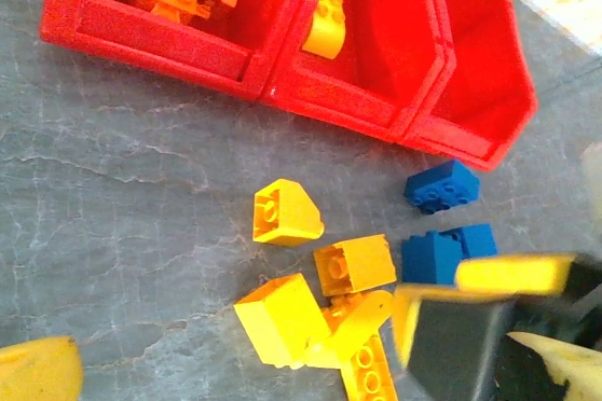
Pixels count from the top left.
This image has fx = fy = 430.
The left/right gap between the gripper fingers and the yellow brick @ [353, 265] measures 4.2 centimeters to the right.
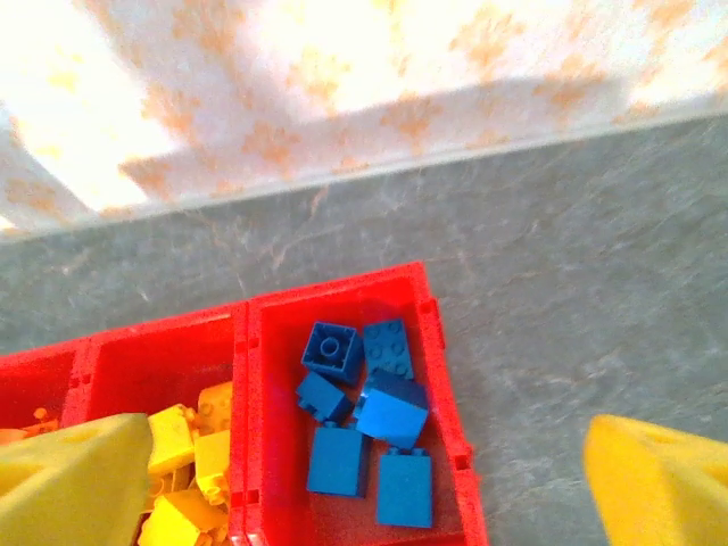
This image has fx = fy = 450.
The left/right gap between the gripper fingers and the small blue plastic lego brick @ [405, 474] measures 2.2 centimeters to the right.
